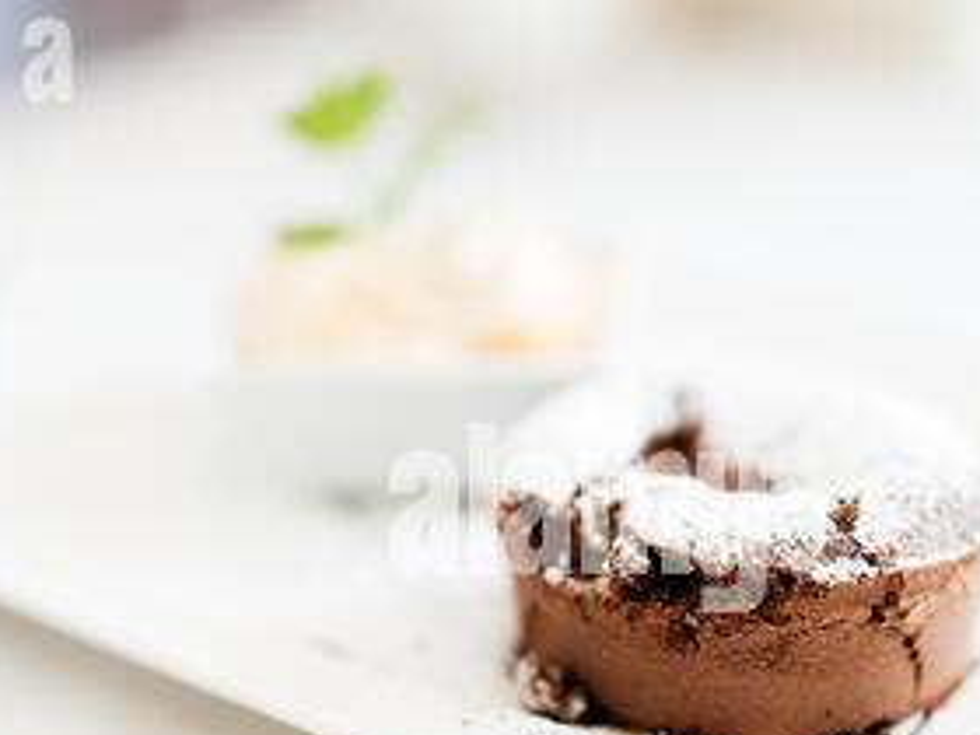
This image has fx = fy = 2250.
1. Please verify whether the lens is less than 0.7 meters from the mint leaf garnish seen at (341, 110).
Yes
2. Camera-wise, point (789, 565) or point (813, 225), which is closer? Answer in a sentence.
Comparing point (789, 565) and point (813, 225), the smaller distance from the camera belongs to point (789, 565).
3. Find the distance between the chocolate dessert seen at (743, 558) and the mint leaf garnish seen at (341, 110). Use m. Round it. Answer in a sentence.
The direct distance between the chocolate dessert seen at (743, 558) and the mint leaf garnish seen at (341, 110) works out to 0.14 meters.
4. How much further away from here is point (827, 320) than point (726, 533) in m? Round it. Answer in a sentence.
In this image, point (827, 320) is behind point (726, 533) by roughly 0.15 meters.
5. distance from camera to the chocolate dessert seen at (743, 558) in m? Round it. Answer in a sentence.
The distance from the camera to the chocolate dessert seen at (743, 558) comes out to 0.33 meters.
